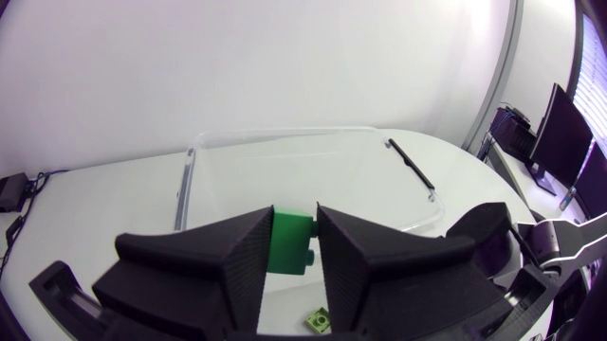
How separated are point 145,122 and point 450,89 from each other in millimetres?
1175

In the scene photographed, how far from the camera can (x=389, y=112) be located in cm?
71.6

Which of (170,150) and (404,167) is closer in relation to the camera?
(404,167)

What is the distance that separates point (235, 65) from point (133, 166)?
13.87 inches

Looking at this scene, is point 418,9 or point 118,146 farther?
point 418,9

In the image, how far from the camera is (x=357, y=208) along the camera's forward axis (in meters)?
0.401

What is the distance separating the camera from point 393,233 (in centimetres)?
5.7

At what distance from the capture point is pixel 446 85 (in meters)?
0.754

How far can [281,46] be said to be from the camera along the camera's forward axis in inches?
17.56

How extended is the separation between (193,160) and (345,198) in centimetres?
29.8

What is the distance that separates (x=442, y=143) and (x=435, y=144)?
0.185 ft

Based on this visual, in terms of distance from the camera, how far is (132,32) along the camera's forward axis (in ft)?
0.945

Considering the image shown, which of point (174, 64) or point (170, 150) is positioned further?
point (170, 150)

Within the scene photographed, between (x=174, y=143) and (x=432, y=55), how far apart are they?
906 mm

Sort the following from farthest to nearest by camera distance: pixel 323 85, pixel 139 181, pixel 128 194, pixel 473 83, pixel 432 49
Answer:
1. pixel 473 83
2. pixel 432 49
3. pixel 323 85
4. pixel 139 181
5. pixel 128 194

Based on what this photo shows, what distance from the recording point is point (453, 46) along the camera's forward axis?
24.91 inches

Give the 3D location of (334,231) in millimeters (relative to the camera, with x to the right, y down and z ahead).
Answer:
(14, 27, 71)

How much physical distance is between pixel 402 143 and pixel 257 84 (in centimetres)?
50.4

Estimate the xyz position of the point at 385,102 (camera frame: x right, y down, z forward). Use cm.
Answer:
(31.4, -17.9, 68.1)

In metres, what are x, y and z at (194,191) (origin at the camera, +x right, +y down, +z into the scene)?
(-0.107, 0.040, 0.212)

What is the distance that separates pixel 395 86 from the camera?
65.3 centimetres

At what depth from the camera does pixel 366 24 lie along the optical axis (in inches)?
18.72

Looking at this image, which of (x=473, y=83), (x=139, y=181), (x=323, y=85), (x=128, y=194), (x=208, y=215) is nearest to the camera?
(x=208, y=215)
